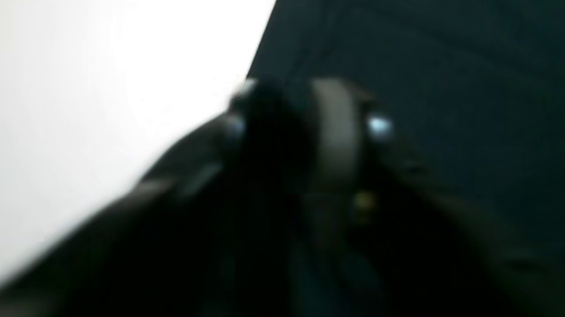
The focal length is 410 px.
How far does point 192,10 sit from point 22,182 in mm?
116

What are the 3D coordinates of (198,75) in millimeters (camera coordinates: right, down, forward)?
(-42, -42, 201)

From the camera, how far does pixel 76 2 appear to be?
20.7 centimetres

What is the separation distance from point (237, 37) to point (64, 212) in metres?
0.116

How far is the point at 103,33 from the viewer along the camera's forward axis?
20.3cm

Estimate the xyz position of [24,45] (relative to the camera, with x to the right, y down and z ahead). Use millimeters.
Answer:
(-124, -55, 195)

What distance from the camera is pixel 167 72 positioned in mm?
200

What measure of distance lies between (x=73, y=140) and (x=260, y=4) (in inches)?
4.64

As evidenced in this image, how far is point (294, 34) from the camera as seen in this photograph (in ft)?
0.694

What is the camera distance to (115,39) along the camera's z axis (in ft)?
0.664

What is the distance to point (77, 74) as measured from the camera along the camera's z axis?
19.3 cm

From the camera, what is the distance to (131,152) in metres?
0.182

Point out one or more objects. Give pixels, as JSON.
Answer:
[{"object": "cloth", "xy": [516, 45]}]

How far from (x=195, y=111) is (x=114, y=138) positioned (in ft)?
0.125

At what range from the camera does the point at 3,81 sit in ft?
0.613
